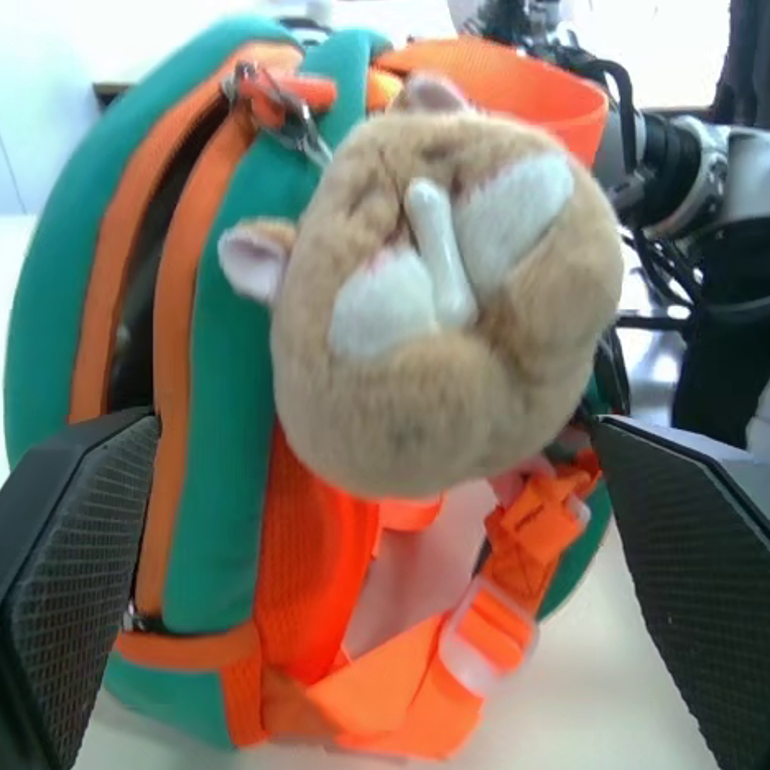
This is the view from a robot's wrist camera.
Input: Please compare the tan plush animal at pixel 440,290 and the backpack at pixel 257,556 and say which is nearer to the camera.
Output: The tan plush animal.
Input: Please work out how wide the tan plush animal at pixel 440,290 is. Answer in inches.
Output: 2.8in.
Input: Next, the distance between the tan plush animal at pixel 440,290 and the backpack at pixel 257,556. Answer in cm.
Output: 9.0cm.
